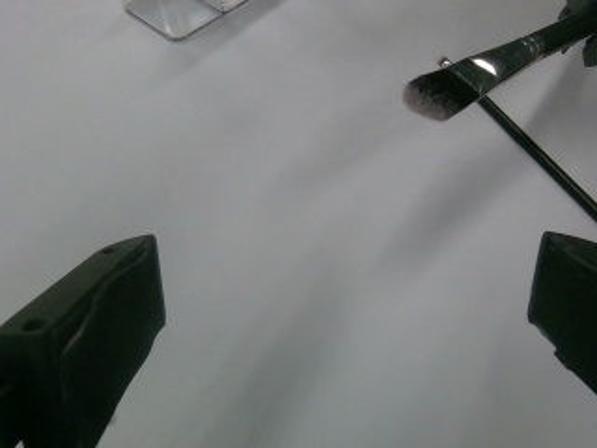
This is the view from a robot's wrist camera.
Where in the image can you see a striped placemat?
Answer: I don't see the striped placemat anywhere in the frame.
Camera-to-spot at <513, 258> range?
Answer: The depth is 19.4 centimetres.
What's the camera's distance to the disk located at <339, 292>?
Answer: I don't see the disk anywhere in the frame.
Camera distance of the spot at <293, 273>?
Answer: Roughly 18.7 centimetres.
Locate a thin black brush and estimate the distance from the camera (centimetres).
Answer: <547, 163>, 22.1 centimetres
